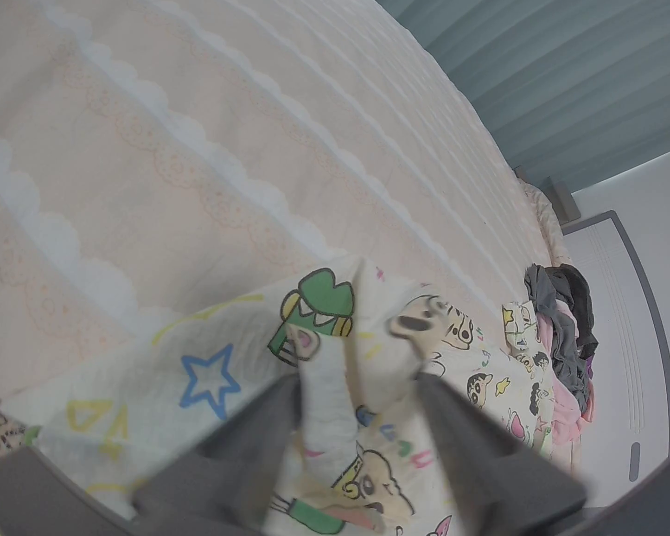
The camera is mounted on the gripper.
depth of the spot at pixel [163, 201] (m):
0.09
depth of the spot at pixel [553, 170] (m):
1.09
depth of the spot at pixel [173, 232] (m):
0.09
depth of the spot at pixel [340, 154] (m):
0.17
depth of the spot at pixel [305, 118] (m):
0.16
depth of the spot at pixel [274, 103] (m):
0.14
